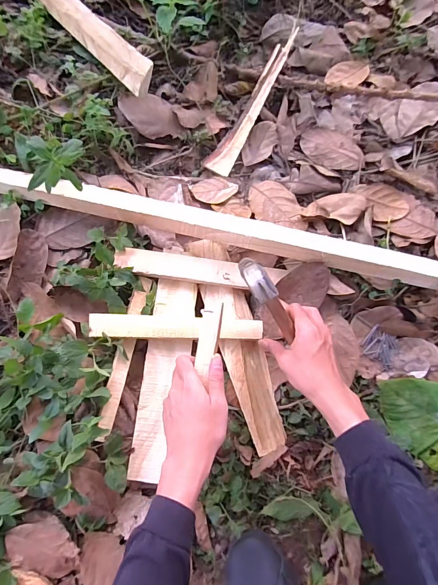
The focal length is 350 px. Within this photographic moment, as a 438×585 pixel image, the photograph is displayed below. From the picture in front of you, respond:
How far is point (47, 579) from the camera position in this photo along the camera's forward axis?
0.467 m

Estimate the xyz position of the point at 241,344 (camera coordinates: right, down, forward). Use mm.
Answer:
(35, 82, 559)

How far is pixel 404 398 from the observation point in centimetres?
53.4

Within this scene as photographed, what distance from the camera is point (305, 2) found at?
741mm

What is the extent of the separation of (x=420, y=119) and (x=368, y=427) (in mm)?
589

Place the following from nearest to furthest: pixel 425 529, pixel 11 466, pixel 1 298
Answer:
pixel 425 529 < pixel 11 466 < pixel 1 298

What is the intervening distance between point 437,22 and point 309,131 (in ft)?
1.161

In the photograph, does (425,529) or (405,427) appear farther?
(405,427)

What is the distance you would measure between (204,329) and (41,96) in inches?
19.01

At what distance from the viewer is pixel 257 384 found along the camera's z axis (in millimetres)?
553

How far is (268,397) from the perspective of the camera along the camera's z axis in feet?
1.820

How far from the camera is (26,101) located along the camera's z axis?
60.3cm

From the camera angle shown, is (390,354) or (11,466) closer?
(11,466)

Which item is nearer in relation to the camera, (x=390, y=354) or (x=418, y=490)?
(x=418, y=490)

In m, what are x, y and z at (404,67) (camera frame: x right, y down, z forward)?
(0.355, -0.433, 0.702)

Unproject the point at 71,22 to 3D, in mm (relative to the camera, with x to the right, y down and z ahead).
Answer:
(-255, -466, 607)

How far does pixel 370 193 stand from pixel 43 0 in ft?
2.206

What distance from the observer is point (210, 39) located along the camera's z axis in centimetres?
70.1

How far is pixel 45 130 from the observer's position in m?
0.566

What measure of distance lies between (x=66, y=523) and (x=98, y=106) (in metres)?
0.624

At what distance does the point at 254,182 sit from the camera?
25.43 inches

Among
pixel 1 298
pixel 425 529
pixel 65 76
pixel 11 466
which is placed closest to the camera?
pixel 425 529

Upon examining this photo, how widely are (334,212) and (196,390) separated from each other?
0.400 meters
